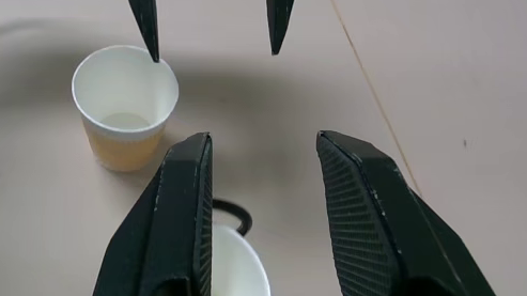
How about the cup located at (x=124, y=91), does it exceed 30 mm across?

Yep.

